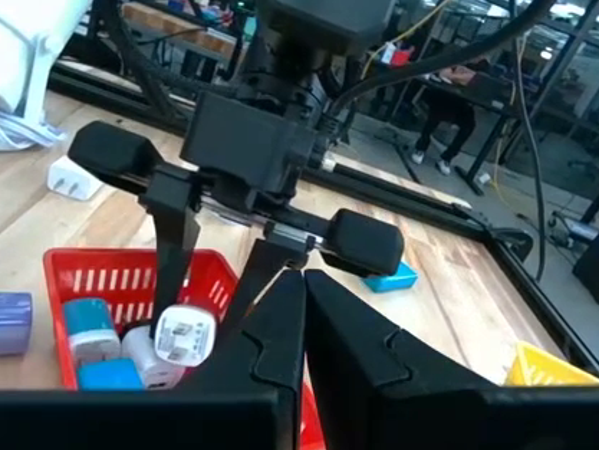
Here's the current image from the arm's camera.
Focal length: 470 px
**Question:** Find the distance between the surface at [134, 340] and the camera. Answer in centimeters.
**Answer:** 25.7

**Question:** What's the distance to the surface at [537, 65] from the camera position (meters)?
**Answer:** 4.229

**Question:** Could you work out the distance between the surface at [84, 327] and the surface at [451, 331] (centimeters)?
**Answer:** 34.1

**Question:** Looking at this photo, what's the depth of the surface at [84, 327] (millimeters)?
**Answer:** 249

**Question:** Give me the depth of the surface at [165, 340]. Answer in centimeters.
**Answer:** 24.2

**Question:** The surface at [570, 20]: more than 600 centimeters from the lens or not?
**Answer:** No.

